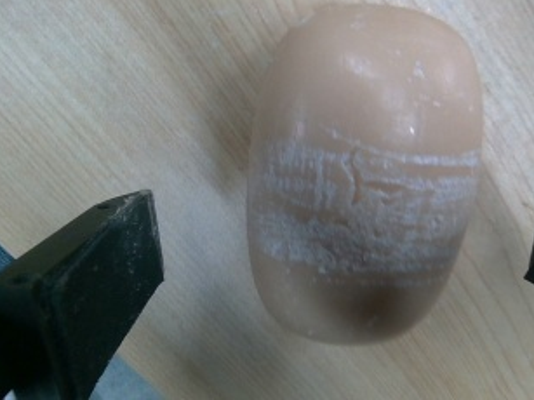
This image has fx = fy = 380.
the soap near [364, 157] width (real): 51 mm
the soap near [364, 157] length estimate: 83 mm
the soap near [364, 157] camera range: 72 mm
